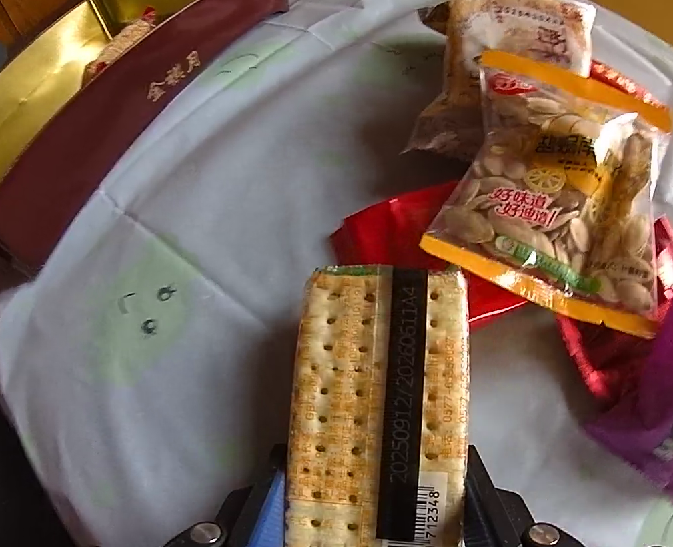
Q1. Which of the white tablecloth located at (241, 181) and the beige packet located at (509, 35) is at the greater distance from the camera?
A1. Of the white tablecloth located at (241, 181) and the beige packet located at (509, 35), the one sitting further away is the white tablecloth.

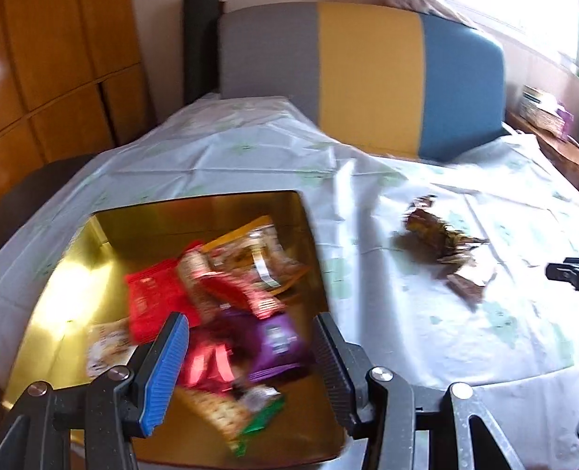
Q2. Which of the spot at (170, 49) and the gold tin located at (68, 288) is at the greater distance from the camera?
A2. Of the spot at (170, 49) and the gold tin located at (68, 288), the one sitting further away is the spot at (170, 49).

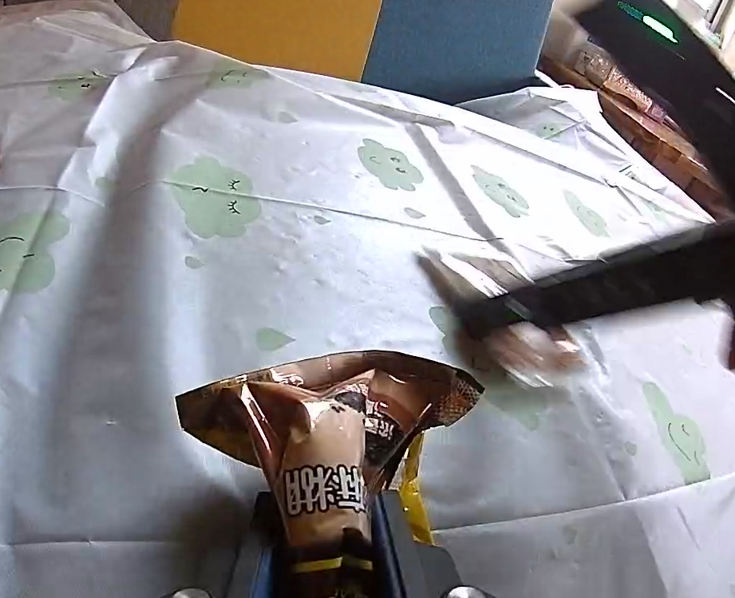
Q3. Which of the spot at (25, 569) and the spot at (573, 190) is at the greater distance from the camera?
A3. Of the spot at (25, 569) and the spot at (573, 190), the one sitting further away is the spot at (573, 190).

